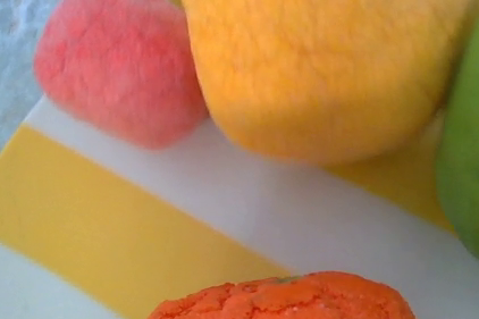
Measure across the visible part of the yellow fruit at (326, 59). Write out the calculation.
Actual size ≈ 4.6 cm
Edge pixels: (194, 59), (454, 59)
Apparent size = 454 - 194 = 260 px
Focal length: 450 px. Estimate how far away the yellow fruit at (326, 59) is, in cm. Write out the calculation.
Distance = focal length * actual size / apparent size = 450 * 4.6 / 260 = 8.0 cm
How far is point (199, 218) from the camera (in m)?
0.127
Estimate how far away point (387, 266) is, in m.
0.118
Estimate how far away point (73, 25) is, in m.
0.098
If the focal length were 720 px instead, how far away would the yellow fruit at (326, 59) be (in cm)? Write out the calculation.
Distance = focal length * actual size / apparent size = 720 * 4.6 / 260 = 12.7 cm
